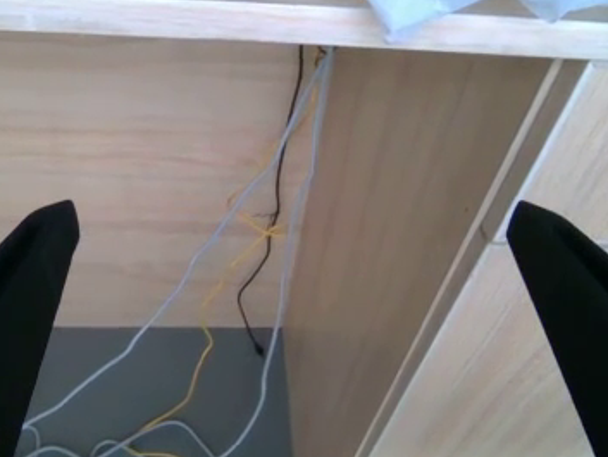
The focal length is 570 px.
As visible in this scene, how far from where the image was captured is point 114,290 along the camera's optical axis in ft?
3.67

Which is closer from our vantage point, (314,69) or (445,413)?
(445,413)

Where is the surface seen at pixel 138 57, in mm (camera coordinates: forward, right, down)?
(771, -230, -237)

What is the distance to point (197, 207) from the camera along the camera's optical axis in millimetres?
976

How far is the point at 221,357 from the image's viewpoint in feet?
3.82

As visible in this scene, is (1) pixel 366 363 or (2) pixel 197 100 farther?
(2) pixel 197 100

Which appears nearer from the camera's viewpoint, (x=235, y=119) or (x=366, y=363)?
(x=366, y=363)

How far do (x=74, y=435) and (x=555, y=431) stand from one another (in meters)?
0.83

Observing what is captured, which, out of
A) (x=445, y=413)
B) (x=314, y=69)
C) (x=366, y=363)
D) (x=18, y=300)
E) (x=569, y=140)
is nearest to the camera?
(x=18, y=300)

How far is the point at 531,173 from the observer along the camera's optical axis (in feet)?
1.13

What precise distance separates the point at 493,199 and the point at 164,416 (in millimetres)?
888

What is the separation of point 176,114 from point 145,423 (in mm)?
601

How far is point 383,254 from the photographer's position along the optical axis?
0.57 m

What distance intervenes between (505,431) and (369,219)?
0.847 ft

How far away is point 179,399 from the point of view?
3.601 ft

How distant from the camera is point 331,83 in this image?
0.79 meters

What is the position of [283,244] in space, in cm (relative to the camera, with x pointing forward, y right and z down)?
(105.0, -4.0, 3.0)

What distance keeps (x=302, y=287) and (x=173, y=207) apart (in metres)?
0.27

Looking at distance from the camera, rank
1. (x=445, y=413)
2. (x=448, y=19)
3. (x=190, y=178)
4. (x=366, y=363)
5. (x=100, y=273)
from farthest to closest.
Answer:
(x=100, y=273) > (x=190, y=178) > (x=366, y=363) > (x=445, y=413) > (x=448, y=19)

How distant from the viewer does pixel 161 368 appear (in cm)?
113.1

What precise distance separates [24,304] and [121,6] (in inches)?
7.60

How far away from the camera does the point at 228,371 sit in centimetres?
114.7

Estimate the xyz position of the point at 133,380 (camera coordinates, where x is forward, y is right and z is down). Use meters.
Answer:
(1.108, -0.345, 0.308)
